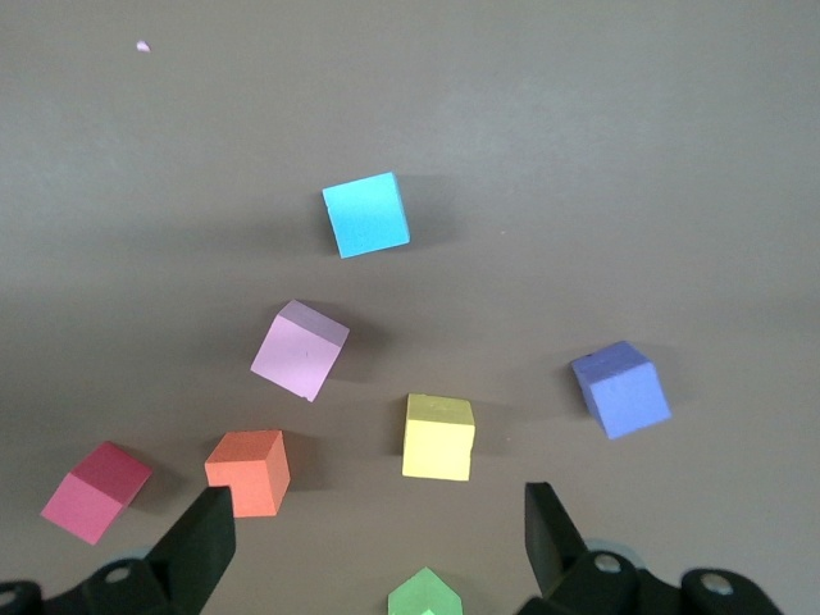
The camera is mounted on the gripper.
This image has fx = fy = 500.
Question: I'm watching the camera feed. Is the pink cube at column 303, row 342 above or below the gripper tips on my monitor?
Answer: above

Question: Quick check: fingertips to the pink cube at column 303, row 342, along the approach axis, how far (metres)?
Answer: 0.27

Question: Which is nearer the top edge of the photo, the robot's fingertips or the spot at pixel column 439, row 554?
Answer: the robot's fingertips

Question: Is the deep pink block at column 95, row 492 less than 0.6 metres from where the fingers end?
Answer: yes

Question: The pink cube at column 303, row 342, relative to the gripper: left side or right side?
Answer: left

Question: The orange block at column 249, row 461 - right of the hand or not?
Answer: no

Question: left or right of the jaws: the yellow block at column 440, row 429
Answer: right

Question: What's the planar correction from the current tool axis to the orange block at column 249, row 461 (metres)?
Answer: 0.14 left, 0.12 down

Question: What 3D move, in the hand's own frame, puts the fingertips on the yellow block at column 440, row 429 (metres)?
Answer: 0.04 right, 0.08 down, 0.28 forward

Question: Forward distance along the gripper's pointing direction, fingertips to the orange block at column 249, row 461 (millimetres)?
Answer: 290

